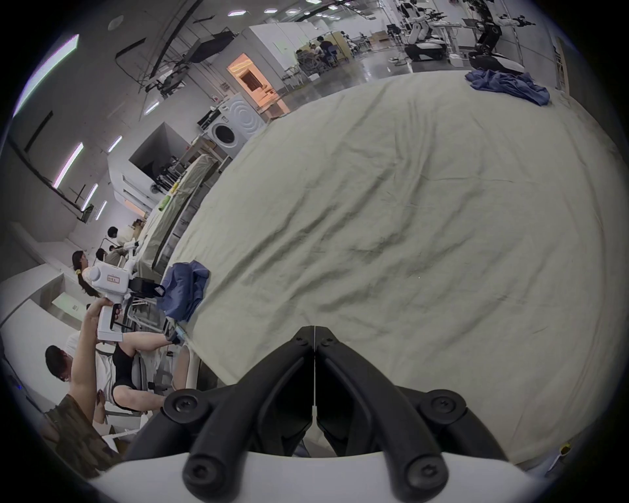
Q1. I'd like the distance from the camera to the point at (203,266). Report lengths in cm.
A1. 43.1 cm.

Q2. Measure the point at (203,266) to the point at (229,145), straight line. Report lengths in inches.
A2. 110.7 in.

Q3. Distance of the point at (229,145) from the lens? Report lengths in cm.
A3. 241.9 cm.

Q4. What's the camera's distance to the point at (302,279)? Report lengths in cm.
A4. 26.2 cm.

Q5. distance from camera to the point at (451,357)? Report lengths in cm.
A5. 12.9 cm.

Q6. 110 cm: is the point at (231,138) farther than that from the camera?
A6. Yes.

